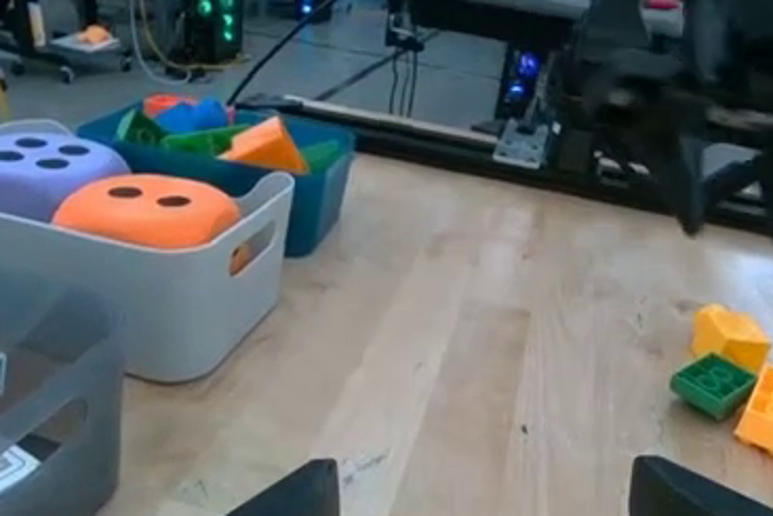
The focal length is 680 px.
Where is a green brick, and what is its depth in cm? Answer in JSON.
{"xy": [710, 384], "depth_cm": 41.0}
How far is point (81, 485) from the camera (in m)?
0.276
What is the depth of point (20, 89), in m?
2.690
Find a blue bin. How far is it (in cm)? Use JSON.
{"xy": [321, 186], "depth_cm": 48.9}
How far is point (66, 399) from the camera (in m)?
0.247
